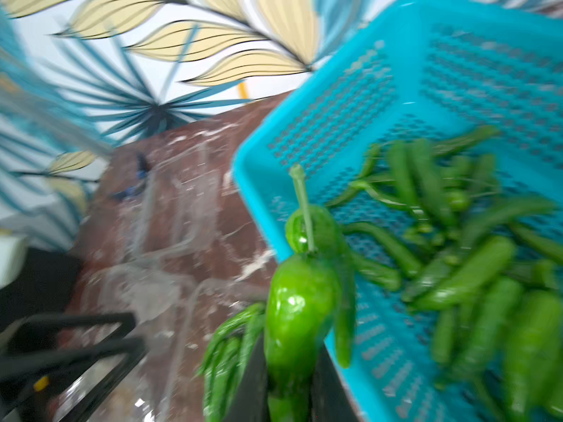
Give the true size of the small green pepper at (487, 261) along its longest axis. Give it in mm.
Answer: 84
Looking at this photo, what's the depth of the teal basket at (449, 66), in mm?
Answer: 254
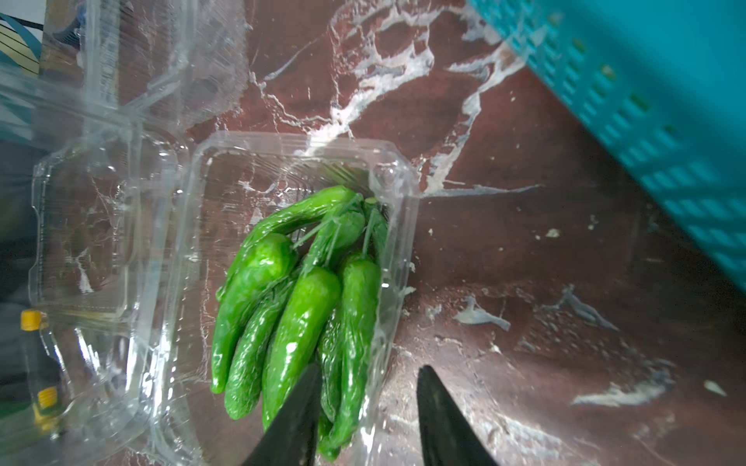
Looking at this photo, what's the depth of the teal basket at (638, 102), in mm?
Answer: 69
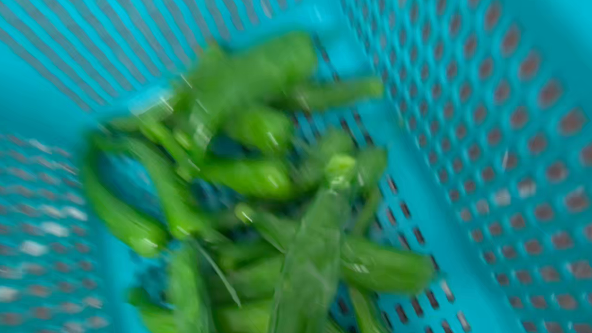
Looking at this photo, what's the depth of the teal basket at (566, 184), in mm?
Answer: 111
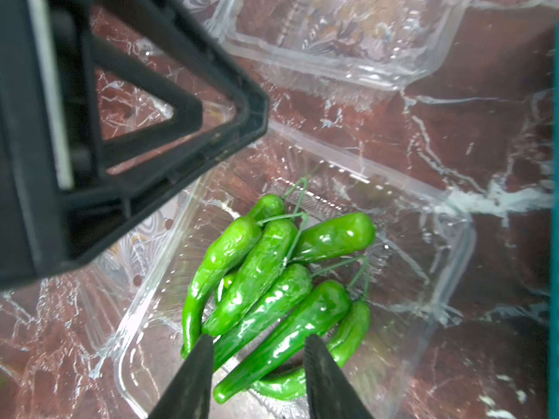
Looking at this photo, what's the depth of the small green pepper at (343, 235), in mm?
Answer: 152
